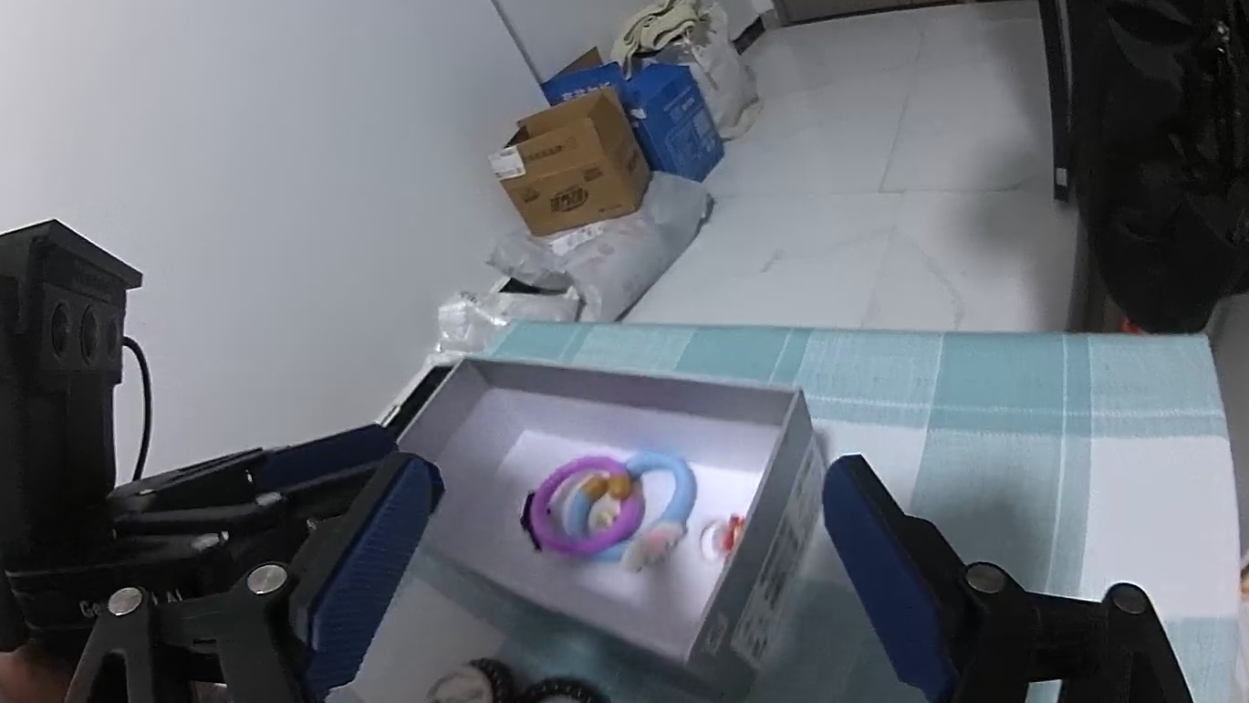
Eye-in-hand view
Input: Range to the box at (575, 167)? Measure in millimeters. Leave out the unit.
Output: 1090
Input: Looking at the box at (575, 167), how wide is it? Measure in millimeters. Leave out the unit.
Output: 292
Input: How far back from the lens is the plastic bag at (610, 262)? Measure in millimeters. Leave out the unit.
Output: 1065
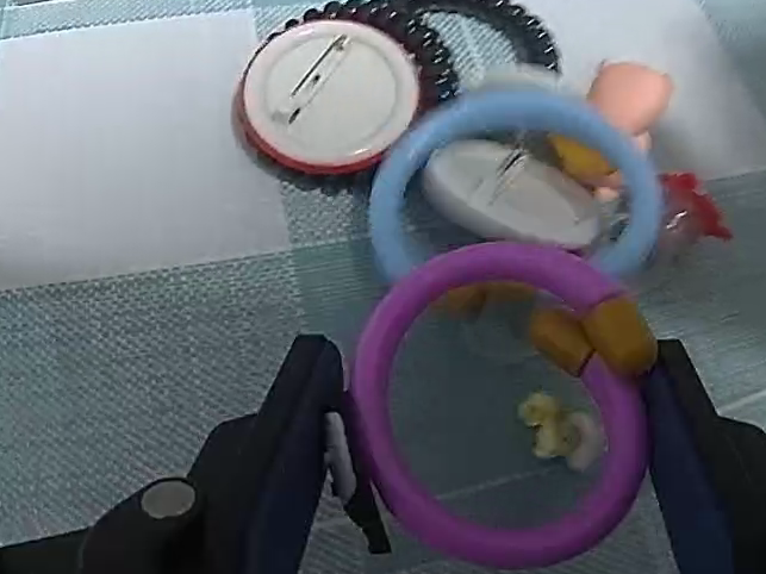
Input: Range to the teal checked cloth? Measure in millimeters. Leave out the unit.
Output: 138
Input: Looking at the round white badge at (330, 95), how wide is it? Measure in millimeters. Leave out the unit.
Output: 41
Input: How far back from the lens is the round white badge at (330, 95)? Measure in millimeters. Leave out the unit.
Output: 165
